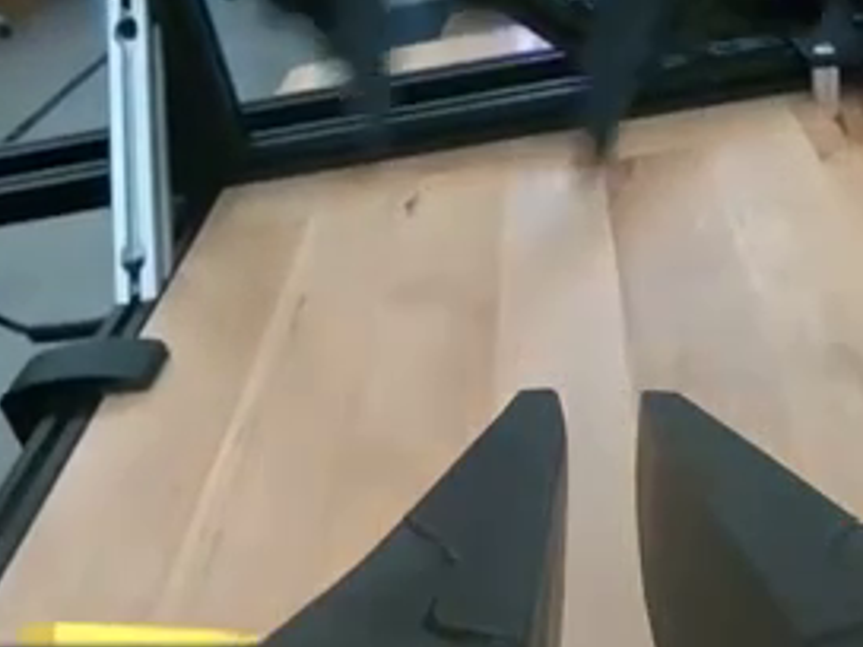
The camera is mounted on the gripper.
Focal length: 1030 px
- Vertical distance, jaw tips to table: 13.2 cm.
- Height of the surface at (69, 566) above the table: 0.0 cm.
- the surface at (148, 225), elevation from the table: 2.2 cm.
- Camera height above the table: 20.4 cm.
